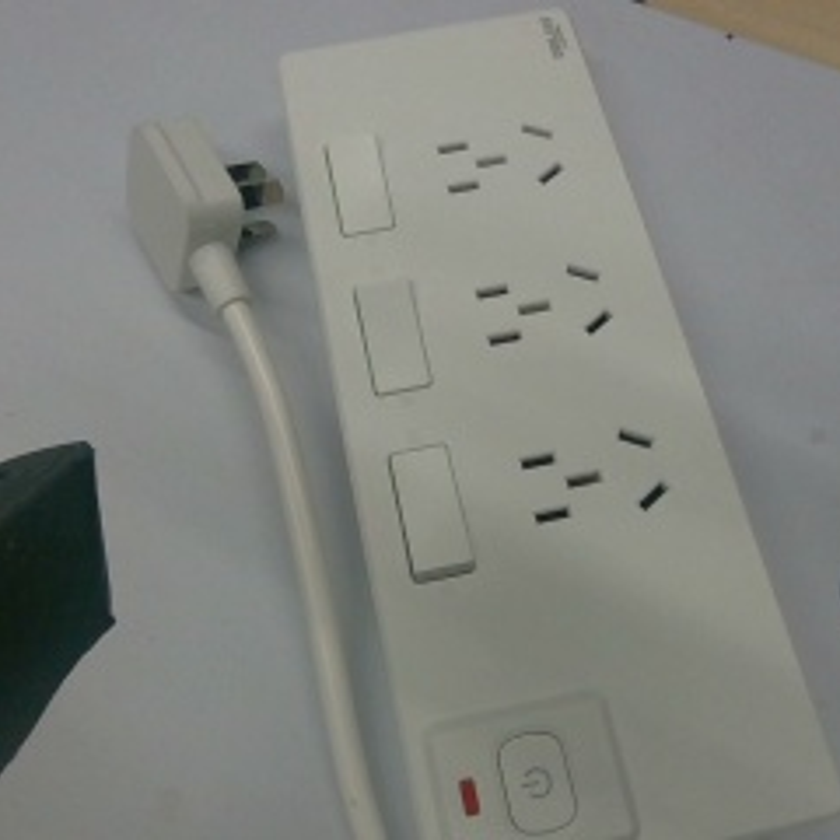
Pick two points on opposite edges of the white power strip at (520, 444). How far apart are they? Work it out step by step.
Physical size ≈ 8.3 cm
Edge pixels: (355, 480), (708, 405)
Size in pixels = √((708 - 355)² + (480 - 405)²) = 361 px
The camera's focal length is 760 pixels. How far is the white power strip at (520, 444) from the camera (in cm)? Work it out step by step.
Depth = focal length · physical size / size in pixels = 760 · 8.3 / 361 = 17.5 cm
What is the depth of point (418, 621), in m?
0.161
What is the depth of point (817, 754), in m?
0.151
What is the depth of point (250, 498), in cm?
19.6
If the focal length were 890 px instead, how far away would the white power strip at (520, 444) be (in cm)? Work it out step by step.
Depth = focal length · physical size / size in pixels = 890 · 8.3 / 361 = 20.5 cm
